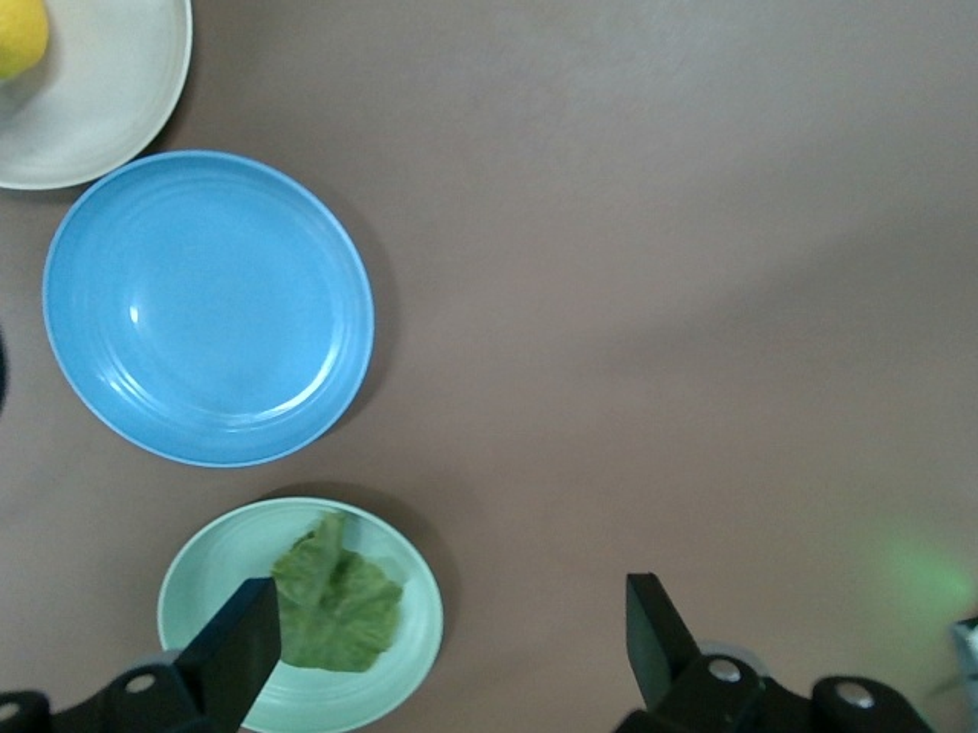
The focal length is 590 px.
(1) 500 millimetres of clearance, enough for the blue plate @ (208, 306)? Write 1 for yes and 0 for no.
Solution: 1
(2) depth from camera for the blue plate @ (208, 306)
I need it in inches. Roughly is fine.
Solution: 15 inches
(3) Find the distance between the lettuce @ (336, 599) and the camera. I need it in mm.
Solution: 433 millimetres
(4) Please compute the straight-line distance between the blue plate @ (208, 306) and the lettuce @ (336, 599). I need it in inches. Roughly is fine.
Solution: 9 inches
